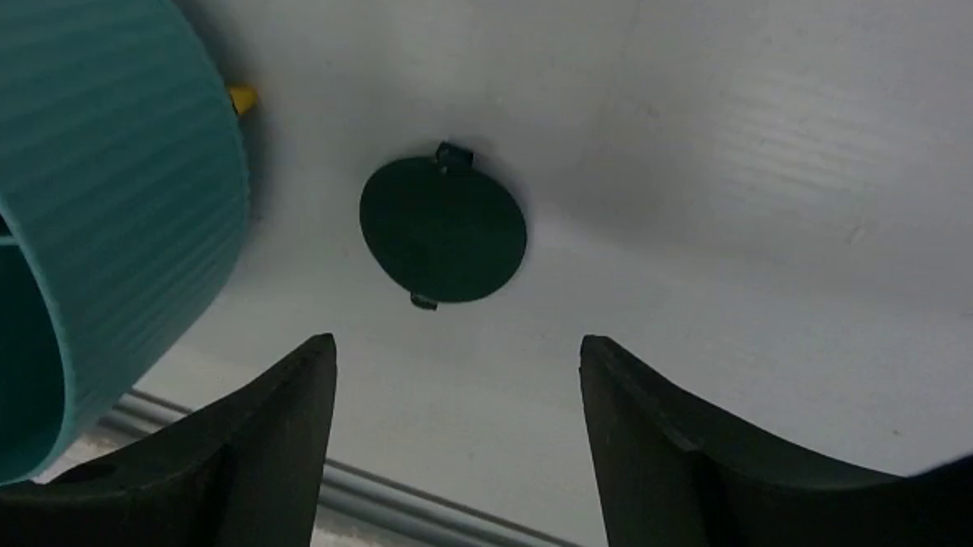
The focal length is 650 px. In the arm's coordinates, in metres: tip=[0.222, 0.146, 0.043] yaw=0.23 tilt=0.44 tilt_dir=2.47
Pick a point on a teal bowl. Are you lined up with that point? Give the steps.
Teal bowl: at (76, 93)
Where the gripper would land: (509, 241)
Gap right in the image ≈ -0.078 m
Gap up in the image ≈ 0.057 m
Image right, in the arm's axes = (cos(yaw), sin(yaw)) = (cos(0.23), sin(0.23)) = (0.974, 0.228)
Image up, in the arm's axes = (-sin(yaw), cos(yaw)) = (-0.228, 0.974)
Move = gap right × image right + gap up × image up = -0.078 × (0.974, 0.228) + 0.057 × (-0.228, 0.974) = (-0.089, 0.038) m
New position = tip + move = (0.222, 0.146) + (-0.089, 0.038) = (0.133, 0.184) m
Distance to move = √((-0.089)² + 0.038²) = 0.097 m
Lined up (within 0.02 m)? 0.097 ≥ 0.02, so no
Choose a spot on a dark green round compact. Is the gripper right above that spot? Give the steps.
Dark green round compact: at (442, 224)
Where the gripper would land: (509, 241)
Gap right in the image ≈ -0.021 m
Gap up in the image ≈ 0.003 m
Image right, in the arm's axes = (cos(yaw), sin(yaw)) = (cos(0.23), sin(0.23)) = (0.974, 0.228)
Image up, in the arm's axes = (-sin(yaw), cos(yaw)) = (-0.228, 0.974)
Move = gap right × image right + gap up × image up = -0.021 × (0.974, 0.228) + 0.003 × (-0.228, 0.974) = (-0.021, -0.002) m
New position = tip + move = (0.222, 0.146) + (-0.021, -0.002) = (0.201, 0.144) m
Distance to move = √((-0.021)² + (-0.002)²) = 0.021 m
Lined up (within 0.02 m)? 0.021 ≥ 0.02, so no
